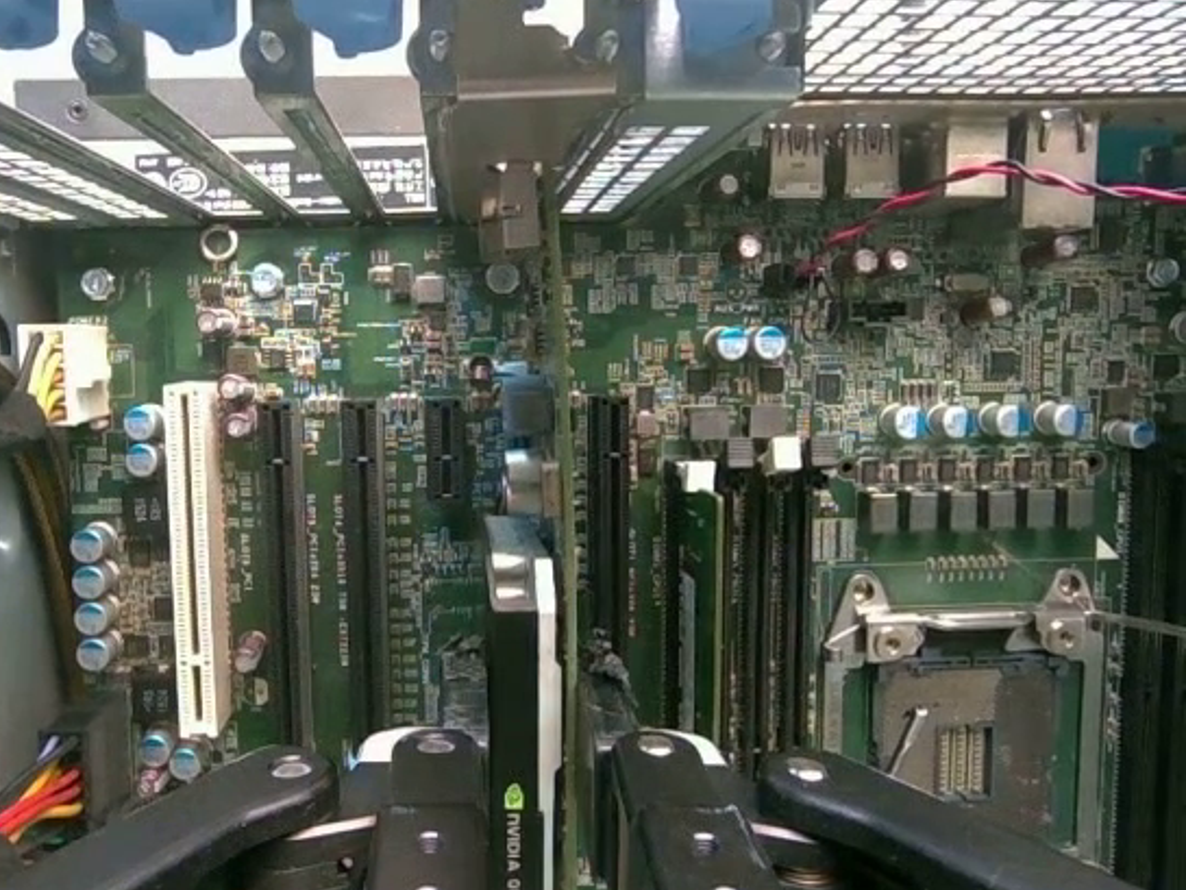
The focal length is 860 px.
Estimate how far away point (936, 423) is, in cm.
21.4
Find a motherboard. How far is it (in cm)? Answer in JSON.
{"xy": [841, 529], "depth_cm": 22.2}
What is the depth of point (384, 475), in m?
0.217
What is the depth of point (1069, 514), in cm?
21.8
